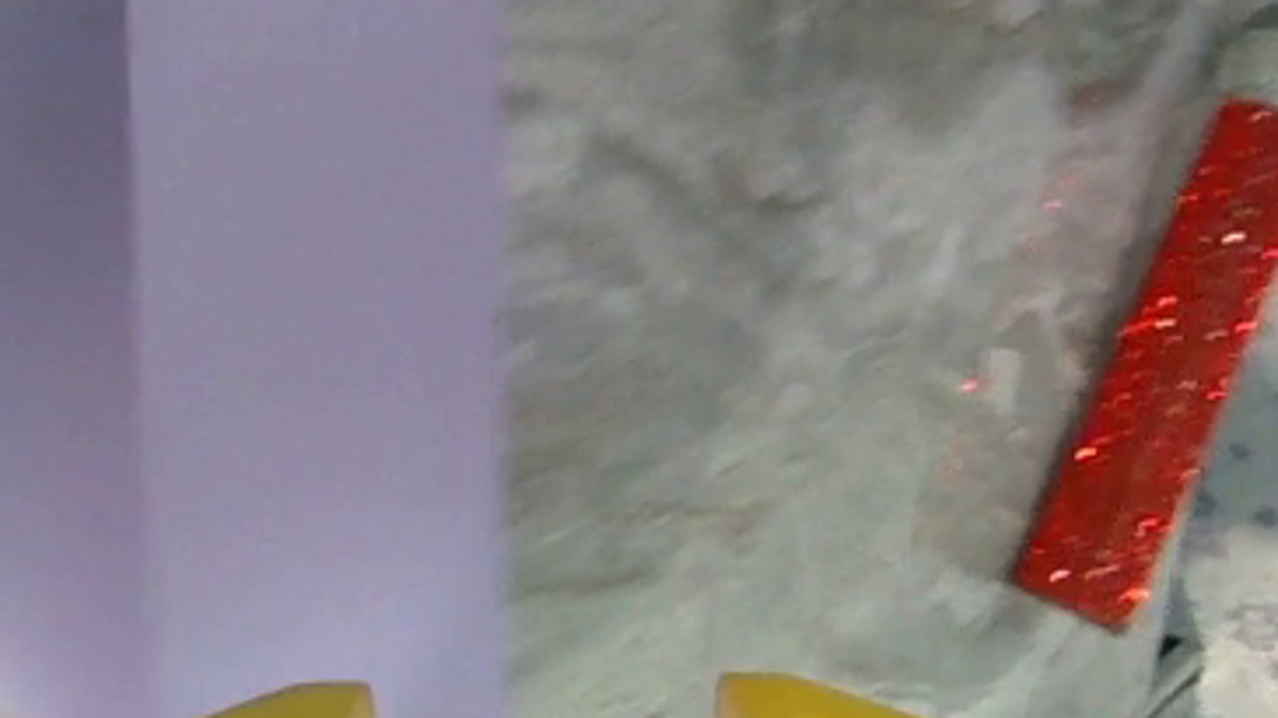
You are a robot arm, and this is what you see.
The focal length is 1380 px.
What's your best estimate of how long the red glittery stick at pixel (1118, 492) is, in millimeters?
183 mm.
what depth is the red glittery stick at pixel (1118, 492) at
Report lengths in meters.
0.453 m.
